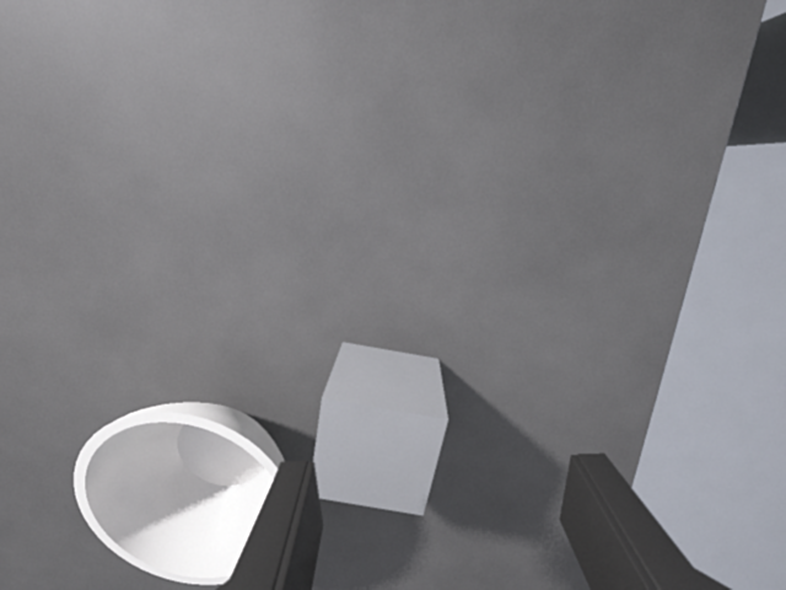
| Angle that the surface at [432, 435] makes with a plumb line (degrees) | 90 degrees |
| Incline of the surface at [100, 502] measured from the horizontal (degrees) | 74 degrees |
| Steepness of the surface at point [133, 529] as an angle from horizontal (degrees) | 67 degrees |
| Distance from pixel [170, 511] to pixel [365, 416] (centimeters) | 11.3 centimeters |
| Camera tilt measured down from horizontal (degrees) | 71 degrees |
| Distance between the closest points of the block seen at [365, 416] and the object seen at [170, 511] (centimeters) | 0.8 centimeters |
